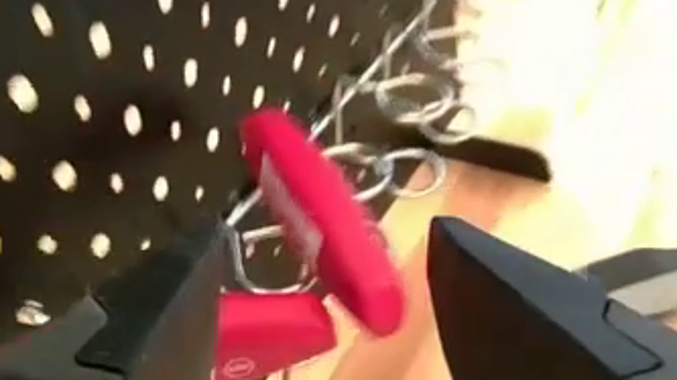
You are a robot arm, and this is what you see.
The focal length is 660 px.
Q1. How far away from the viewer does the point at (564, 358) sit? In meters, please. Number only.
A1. 0.069

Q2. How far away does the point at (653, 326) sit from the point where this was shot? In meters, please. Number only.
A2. 0.072

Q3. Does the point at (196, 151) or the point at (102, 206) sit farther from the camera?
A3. point at (196, 151)

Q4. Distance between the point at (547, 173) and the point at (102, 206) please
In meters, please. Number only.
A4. 0.267

